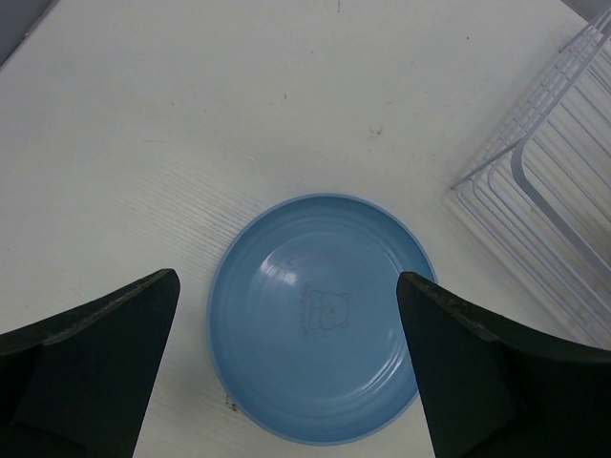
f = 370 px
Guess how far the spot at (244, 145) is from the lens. around 0.322 m
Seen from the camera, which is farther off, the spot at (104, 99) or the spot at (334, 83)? the spot at (334, 83)
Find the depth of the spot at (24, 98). around 0.284 m
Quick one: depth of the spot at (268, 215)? around 0.302 m
